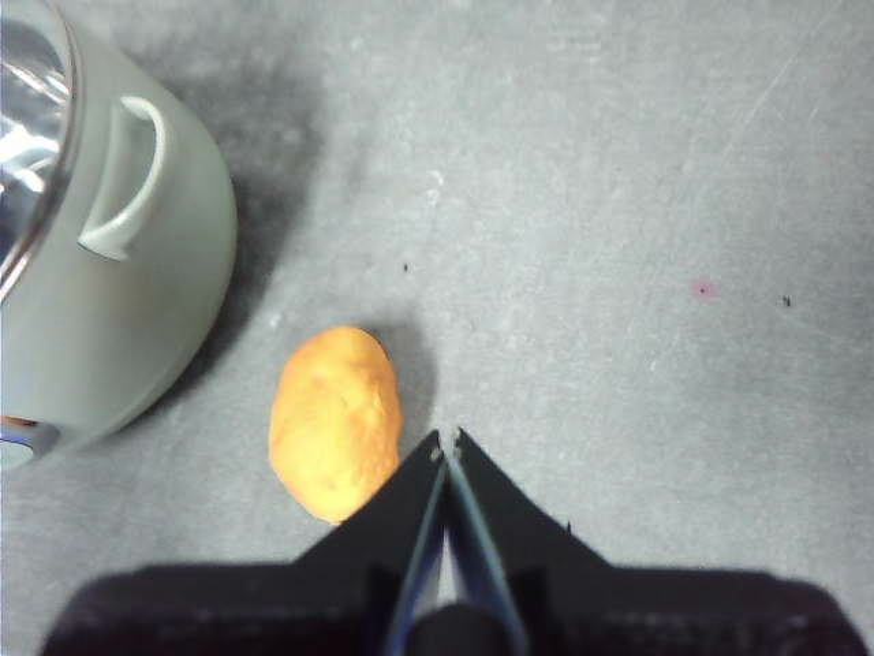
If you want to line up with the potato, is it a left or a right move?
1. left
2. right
1. left

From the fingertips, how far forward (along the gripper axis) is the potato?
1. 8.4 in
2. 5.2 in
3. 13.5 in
2. 5.2 in

